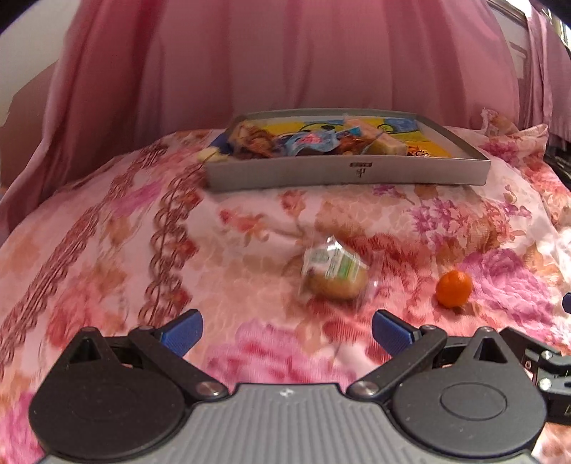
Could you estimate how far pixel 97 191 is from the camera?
14.21 inches

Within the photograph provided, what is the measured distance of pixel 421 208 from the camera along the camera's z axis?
0.825 ft

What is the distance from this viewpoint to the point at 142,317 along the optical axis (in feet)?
0.665

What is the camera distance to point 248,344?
189 mm

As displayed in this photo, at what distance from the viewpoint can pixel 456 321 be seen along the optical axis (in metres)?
0.200

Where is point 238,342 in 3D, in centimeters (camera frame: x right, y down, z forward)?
(-3.7, 7.1, 18.9)

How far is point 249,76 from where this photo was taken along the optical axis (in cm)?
50.8

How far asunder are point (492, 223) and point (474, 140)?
0.814 feet

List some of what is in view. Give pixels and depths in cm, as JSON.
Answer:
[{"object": "shallow grey box", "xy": [348, 173], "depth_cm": 26.6}, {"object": "wrapped round cake", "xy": [334, 272], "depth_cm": 20.8}]

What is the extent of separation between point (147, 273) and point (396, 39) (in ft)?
2.214

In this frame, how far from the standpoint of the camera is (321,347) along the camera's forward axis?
187mm

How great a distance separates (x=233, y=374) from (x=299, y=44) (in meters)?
0.604

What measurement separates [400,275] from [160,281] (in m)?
0.233

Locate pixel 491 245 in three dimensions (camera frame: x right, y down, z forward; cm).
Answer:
(23.8, -0.3, 24.2)

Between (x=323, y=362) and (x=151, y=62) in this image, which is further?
(x=151, y=62)

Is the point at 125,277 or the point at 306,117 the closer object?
the point at 125,277

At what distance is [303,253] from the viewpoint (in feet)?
0.782
